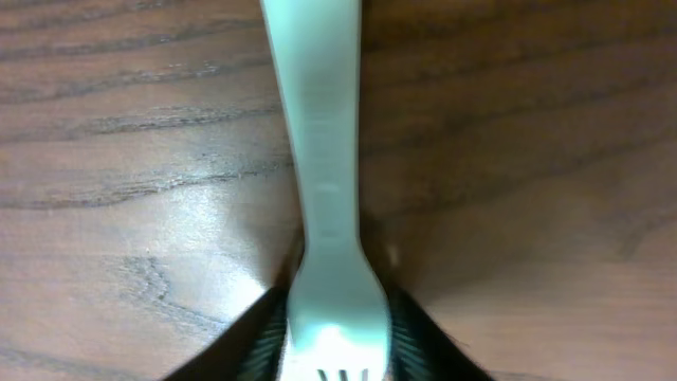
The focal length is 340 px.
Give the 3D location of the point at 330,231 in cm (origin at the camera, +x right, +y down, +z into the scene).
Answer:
(-0.1, 1.0, 8.2)

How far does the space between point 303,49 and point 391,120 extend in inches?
0.95

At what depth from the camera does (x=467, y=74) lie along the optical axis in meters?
0.07

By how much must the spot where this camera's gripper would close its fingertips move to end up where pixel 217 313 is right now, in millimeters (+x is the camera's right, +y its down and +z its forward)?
(-34, 1, 5)

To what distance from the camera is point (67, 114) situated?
0.258 ft

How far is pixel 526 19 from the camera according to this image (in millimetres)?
67

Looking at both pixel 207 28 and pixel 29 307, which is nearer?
pixel 207 28

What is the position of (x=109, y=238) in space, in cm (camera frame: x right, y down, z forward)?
(-6.0, 1.3, 9.1)

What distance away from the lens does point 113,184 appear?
8.5 centimetres

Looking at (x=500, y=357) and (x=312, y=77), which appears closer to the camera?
(x=312, y=77)

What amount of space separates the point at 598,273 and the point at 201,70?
0.360 ft

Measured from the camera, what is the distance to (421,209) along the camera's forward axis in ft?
0.28

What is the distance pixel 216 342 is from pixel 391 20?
0.241 feet

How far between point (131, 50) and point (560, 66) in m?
0.09

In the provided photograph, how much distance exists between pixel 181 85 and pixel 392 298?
73 mm

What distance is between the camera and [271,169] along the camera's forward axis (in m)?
0.08

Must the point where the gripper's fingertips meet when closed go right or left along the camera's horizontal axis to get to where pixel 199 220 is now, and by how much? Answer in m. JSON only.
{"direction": "left", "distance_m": 0.035}

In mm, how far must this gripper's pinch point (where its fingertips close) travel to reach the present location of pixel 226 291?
31

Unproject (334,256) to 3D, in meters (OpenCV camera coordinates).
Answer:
(0.000, 0.016, 0.083)

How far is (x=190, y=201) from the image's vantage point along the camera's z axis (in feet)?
0.28

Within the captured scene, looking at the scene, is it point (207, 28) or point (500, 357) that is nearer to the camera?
point (207, 28)

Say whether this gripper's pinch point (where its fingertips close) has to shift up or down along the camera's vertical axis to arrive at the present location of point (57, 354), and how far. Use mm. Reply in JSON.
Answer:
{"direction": "down", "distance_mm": 18}

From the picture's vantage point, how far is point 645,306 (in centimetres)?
9.2

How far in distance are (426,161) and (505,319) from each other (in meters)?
0.05

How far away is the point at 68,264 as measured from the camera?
95 mm
